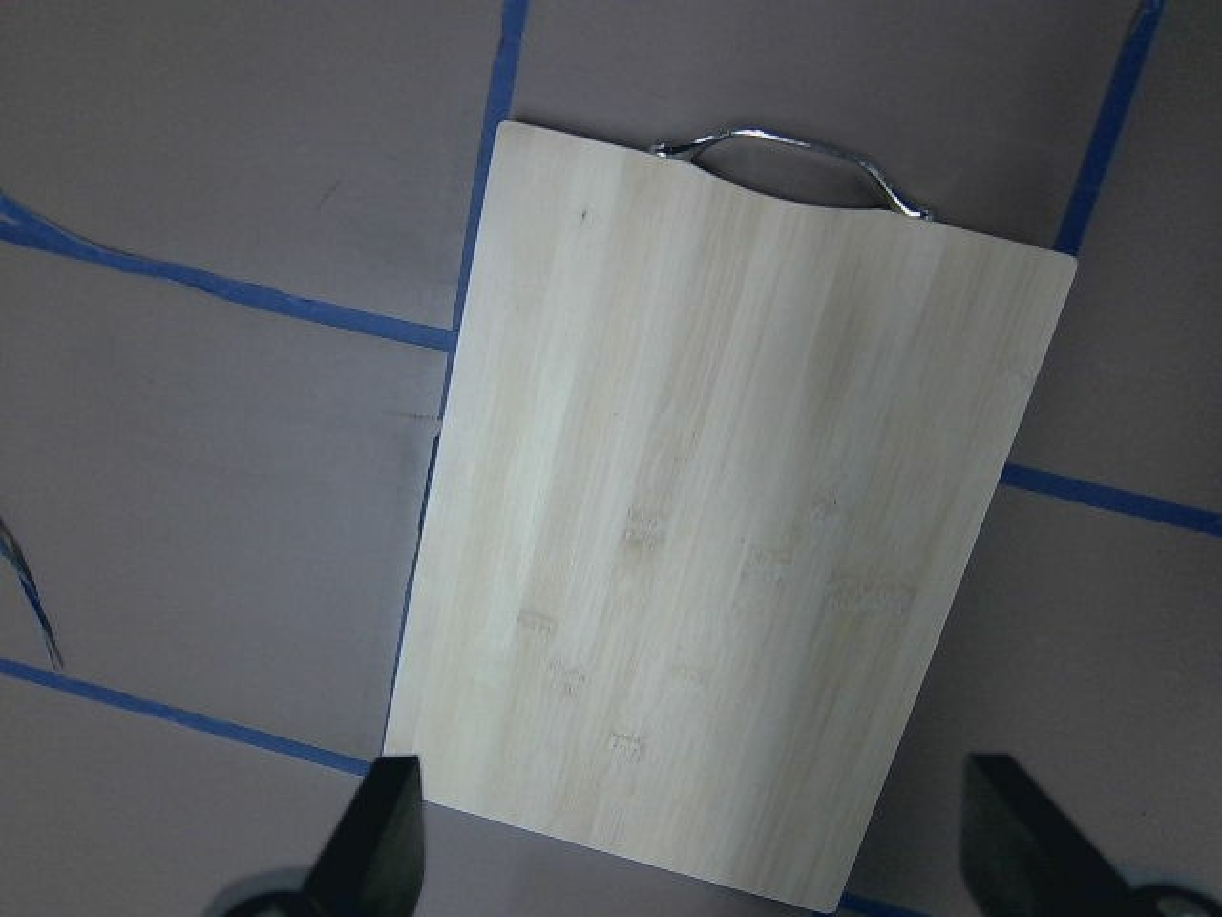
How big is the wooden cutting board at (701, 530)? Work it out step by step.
Actual size ≈ 32.1 cm
Edges: (619, 853), (785, 203)
Size in the image = √((785 − 619)² + (853 − 203)²) = 671 px
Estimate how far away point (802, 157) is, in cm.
36.6
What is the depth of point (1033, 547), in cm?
39.6
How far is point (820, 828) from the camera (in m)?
0.432
